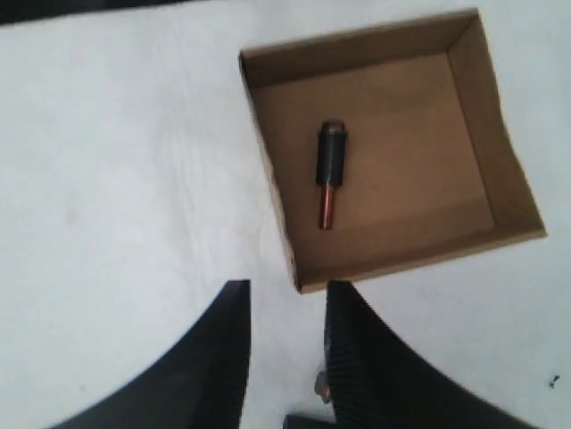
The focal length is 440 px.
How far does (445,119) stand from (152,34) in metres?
0.226

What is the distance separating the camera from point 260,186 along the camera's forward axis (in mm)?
313

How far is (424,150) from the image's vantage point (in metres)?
0.330

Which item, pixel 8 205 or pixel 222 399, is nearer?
pixel 222 399

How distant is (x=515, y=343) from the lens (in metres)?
0.312

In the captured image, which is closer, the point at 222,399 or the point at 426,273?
the point at 222,399

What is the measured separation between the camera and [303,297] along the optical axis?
0.302m

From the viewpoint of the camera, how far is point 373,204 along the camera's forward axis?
0.319 m

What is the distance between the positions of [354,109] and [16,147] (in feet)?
0.777

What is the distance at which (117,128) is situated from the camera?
12.17 inches

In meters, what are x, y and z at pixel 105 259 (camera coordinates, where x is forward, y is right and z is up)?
(0.293, -0.119, -0.042)

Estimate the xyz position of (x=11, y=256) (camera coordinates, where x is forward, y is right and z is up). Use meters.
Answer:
(0.289, -0.179, -0.040)

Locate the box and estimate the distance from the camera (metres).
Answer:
(299,210), 0.311 metres

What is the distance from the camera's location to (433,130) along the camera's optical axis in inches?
13.11

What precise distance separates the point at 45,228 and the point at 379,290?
23.0 cm

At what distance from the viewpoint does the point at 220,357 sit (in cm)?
7.9

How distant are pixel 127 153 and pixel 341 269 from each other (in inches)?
6.59

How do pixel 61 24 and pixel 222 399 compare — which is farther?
pixel 61 24
